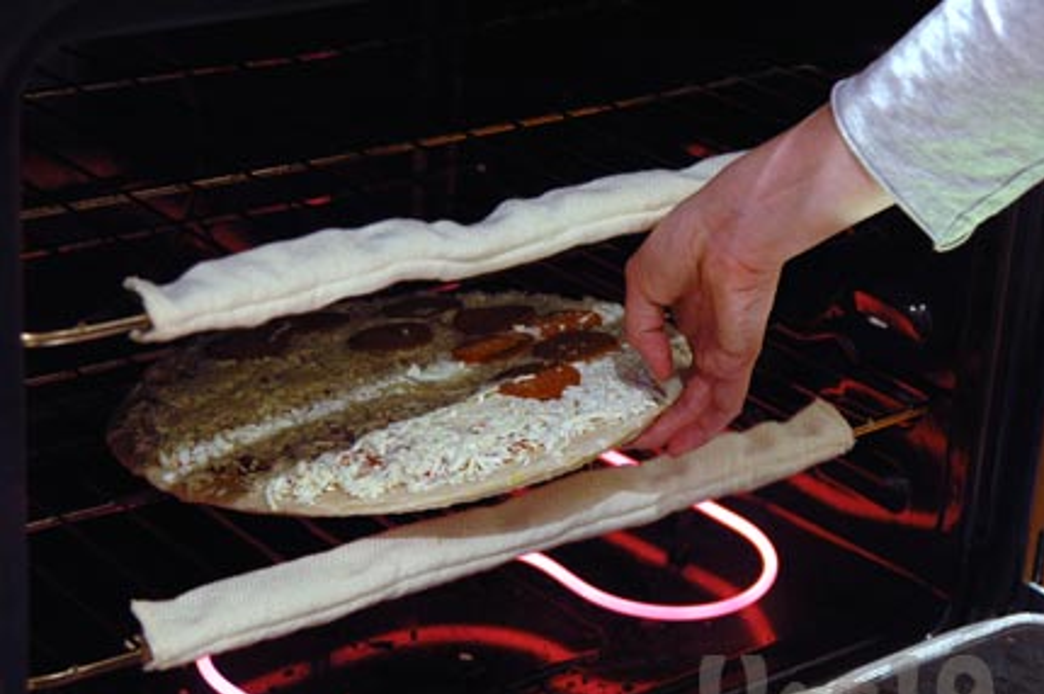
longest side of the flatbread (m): 0.3
